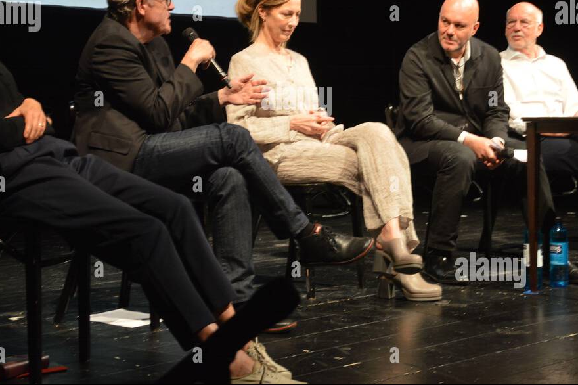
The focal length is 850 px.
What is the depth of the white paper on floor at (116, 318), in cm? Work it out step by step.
Edge pixels: (91, 314), (150, 323)
Actual span ≈ 17.9 cm
Span in the image = √((150 − 91)² + (323 − 314)²) = 60 px
Distance from the camera = focal length × actual span ÷ span in the image = 850 × 17.9 ÷ 60 = 253.6 cm
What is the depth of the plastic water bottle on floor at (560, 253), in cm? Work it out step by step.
Edge pixels: (558, 219), (558, 287)
Actual span ≈ 24.1 cm
Span in the image = 287 − 219 = 68 px
Distance from the camera = focal length × actual span ÷ span in the image = 850 × 24.1 ÷ 68 = 301.2 cm
